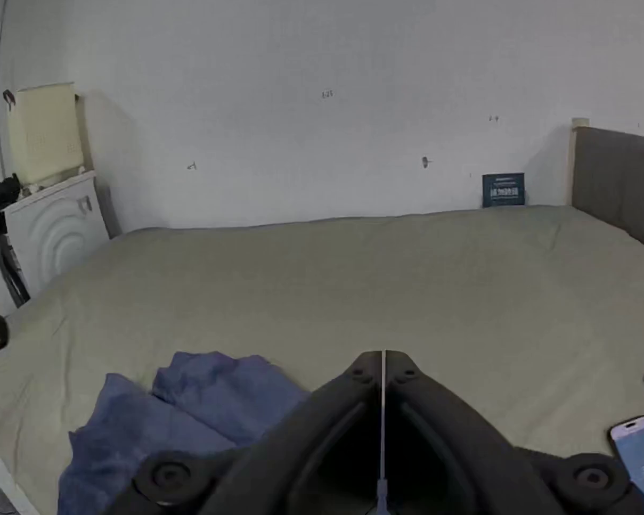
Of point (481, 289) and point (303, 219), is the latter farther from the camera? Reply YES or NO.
YES

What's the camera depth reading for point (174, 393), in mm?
The depth is 439mm.

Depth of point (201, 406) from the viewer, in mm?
415mm from the camera.

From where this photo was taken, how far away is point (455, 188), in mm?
Close to 1037mm.

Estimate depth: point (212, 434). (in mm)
That's 364mm.

